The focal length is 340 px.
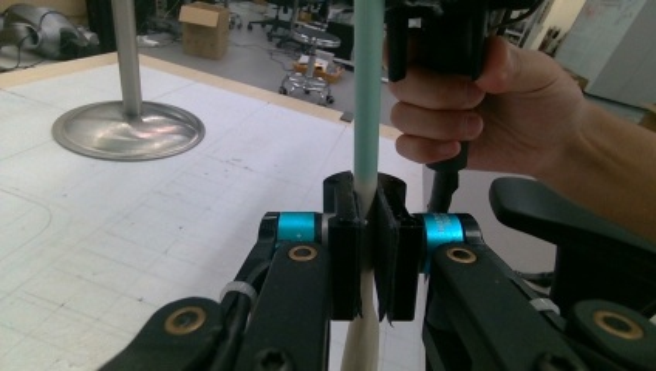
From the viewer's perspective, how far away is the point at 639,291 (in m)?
0.277

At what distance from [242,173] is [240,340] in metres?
0.302

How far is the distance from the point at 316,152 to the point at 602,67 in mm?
4332

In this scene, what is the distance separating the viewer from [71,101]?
1.316ft

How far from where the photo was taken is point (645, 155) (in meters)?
0.198

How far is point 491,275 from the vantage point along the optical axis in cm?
6.5

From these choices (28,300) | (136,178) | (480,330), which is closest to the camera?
(480,330)

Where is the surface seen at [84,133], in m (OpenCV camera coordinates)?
(-0.249, -0.053, 0.340)

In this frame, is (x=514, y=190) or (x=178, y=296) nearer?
(x=178, y=296)

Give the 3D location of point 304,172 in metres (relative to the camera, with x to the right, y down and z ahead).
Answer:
(-0.027, -0.015, 0.377)

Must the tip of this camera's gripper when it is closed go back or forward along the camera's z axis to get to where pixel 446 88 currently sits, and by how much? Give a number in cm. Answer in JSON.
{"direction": "forward", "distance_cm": 4.2}

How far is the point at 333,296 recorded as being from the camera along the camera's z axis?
0.268 ft

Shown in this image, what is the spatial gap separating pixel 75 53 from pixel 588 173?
8.406 feet

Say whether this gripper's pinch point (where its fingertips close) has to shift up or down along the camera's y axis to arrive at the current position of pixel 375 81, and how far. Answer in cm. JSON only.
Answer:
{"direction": "up", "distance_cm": 3.4}

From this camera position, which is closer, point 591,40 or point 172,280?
point 172,280

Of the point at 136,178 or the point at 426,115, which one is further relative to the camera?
the point at 136,178

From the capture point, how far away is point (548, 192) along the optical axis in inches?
12.96

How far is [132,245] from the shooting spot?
0.794 feet

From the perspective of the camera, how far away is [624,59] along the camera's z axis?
335.7 centimetres

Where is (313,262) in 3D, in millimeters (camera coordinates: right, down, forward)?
(-3, 16, 69)

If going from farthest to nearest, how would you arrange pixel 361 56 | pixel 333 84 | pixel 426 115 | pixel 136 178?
pixel 333 84 → pixel 136 178 → pixel 426 115 → pixel 361 56

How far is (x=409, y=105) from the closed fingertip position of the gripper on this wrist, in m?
0.085

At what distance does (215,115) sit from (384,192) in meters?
0.404

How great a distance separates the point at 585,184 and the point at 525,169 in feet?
0.143

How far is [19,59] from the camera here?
1.873 metres

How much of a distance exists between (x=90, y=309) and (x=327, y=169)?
0.257 metres

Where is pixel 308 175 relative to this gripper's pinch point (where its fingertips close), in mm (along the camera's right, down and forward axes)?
(-31, -18, 259)
